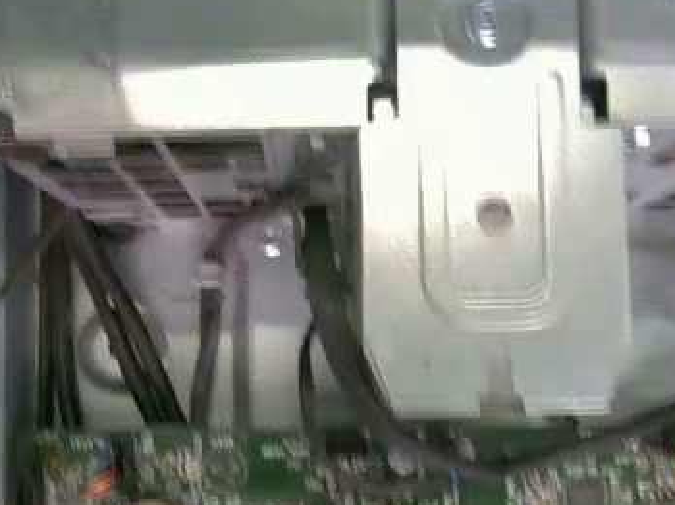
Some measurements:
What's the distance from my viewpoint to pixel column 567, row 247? About 14 centimetres.
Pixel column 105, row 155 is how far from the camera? About 16 centimetres.
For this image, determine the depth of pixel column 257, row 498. About 21 centimetres.
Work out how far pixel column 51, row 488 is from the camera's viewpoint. About 21 centimetres.
